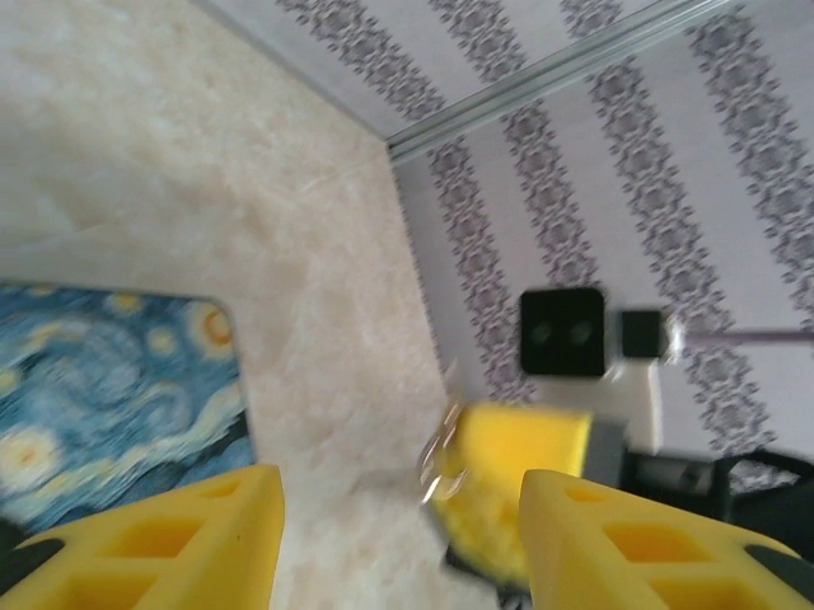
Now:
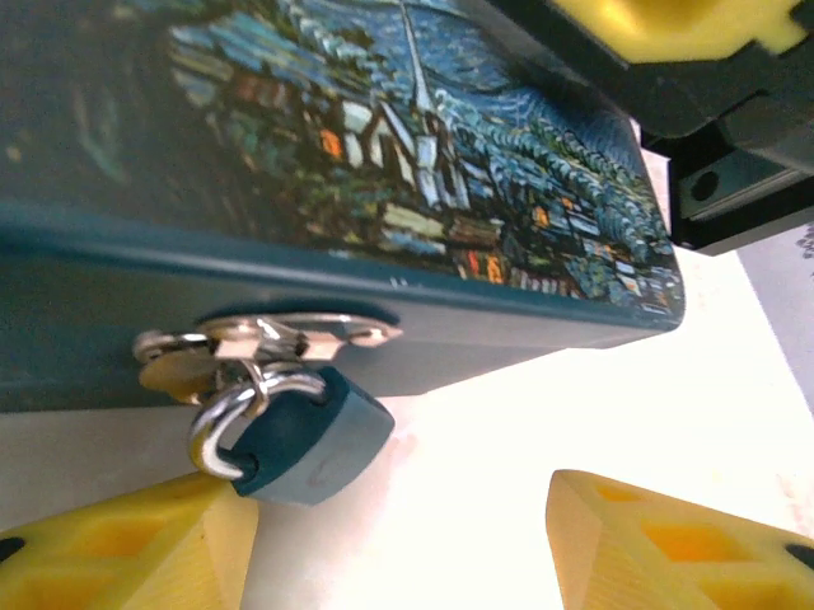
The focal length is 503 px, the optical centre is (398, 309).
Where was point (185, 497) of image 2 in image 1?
on the gripper
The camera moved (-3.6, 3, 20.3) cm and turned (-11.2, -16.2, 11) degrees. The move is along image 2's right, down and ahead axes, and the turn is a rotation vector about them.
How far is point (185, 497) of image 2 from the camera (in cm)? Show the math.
Match in image 1: it moves with the camera, so can't triangulate
Depth ~ 7.7 cm
